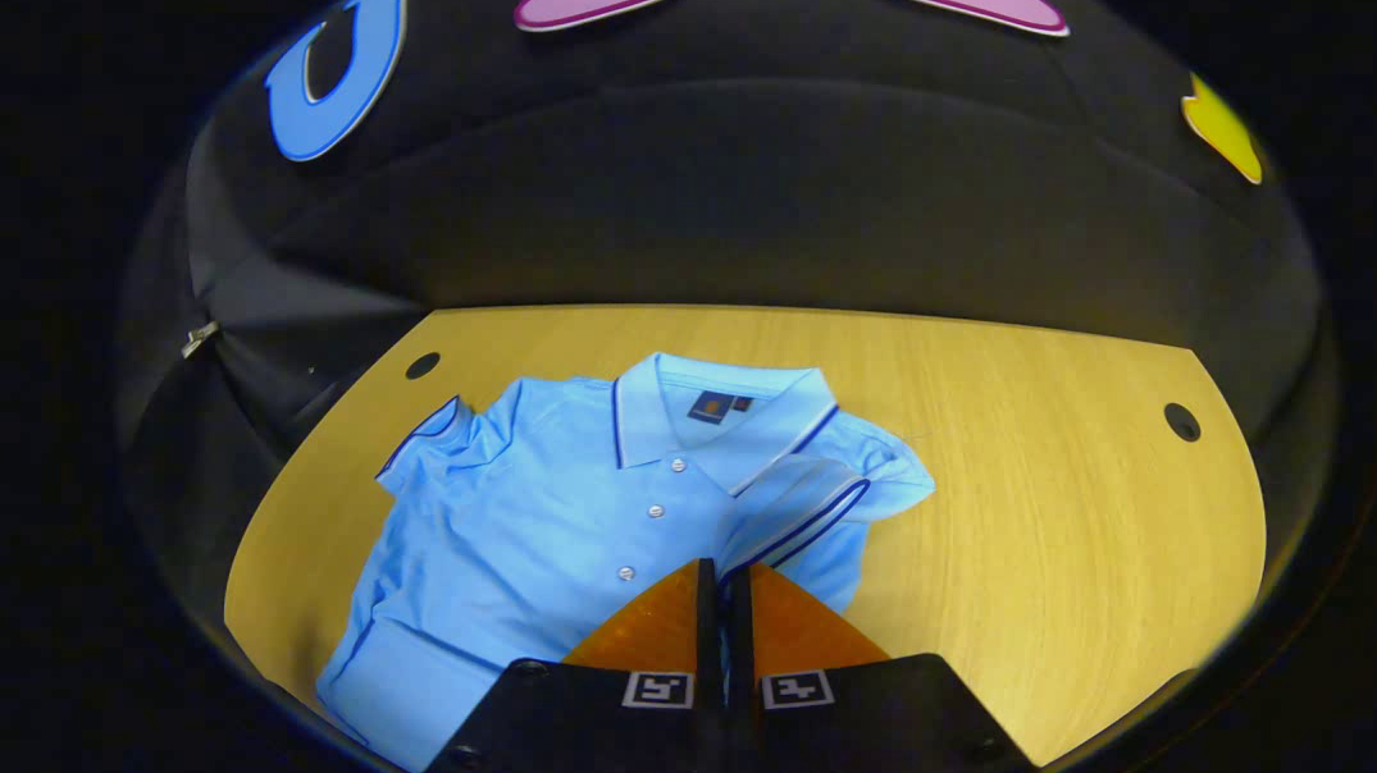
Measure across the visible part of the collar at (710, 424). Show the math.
Physical size ≈ 15.2 cm
Opposite edges: (613, 414), (812, 435)
Apparent size = √((812 − 613)² + (435 − 414)²) = 200 px
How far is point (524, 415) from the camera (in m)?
0.324
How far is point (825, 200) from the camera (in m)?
0.275
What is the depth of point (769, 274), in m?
0.360
